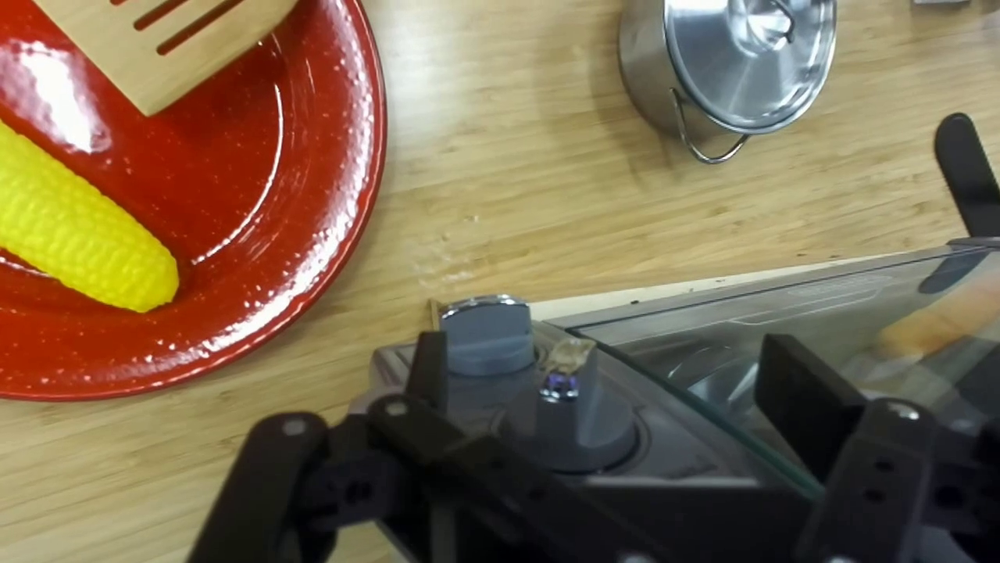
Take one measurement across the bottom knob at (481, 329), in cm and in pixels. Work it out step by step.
Actual span ≈ 2.7 cm
Opposite edges: (479, 296), (486, 375)
Span in the image = √((486 − 479)² + (375 − 296)²) = 79 px
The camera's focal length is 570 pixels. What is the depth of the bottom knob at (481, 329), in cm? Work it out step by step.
Depth = focal length × actual span ÷ span in the image = 570 × 2.7 ÷ 79 = 19.5 cm
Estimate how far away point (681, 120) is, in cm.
31.5
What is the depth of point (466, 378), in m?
0.19
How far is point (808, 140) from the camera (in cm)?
40.1
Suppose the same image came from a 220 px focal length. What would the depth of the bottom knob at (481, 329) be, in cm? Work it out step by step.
Depth = focal length × actual span ÷ span in the image = 220 × 2.7 ÷ 79 = 7.5 cm
